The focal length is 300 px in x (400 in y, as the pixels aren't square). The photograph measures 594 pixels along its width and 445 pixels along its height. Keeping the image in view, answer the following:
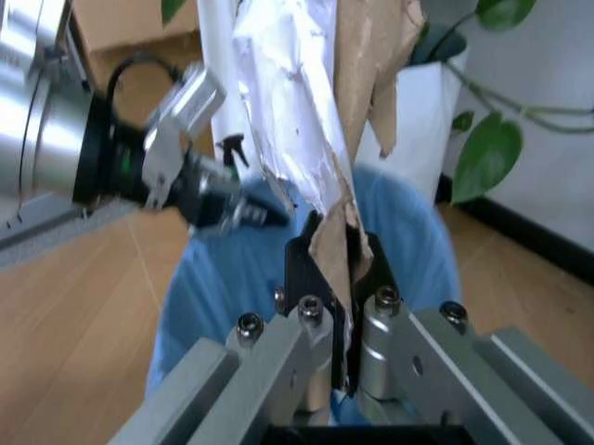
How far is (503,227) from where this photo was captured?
0.831m

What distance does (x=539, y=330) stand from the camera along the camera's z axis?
63.0 centimetres

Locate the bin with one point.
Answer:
(223,277)

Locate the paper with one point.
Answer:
[307, 111]

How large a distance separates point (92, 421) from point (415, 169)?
0.727 meters

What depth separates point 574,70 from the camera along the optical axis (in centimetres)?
64.5

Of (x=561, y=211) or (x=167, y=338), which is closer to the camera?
(x=167, y=338)

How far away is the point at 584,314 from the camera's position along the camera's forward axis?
645 millimetres

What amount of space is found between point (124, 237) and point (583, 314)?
120.8 centimetres

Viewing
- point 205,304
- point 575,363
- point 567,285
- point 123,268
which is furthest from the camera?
point 123,268

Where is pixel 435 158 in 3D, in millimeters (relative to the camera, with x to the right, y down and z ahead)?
(274, -96, 578)

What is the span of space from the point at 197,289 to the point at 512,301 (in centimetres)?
71.8

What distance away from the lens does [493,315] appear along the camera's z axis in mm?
663

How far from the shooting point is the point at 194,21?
2.788 feet

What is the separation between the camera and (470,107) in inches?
32.08

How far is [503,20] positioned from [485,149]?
0.478 feet

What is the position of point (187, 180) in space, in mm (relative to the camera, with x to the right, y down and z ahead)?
(-99, -31, 280)

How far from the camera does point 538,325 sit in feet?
2.089

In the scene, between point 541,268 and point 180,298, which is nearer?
point 180,298
